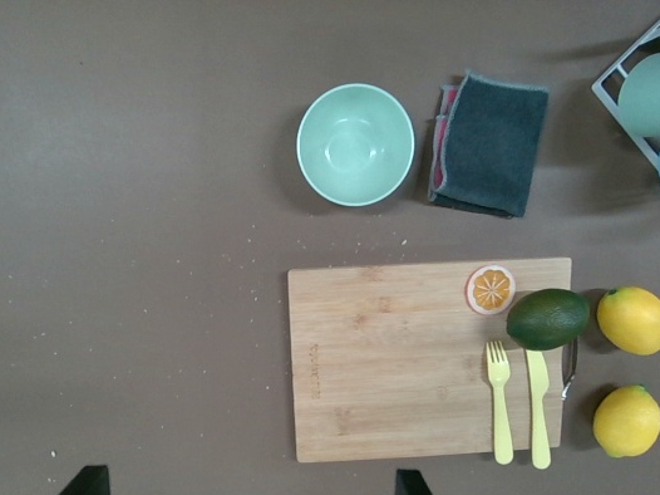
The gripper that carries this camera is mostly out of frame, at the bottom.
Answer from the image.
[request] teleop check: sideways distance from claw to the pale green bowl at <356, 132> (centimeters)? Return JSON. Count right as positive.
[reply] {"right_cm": 8.7}
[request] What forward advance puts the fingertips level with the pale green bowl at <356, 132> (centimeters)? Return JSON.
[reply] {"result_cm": 38.2}
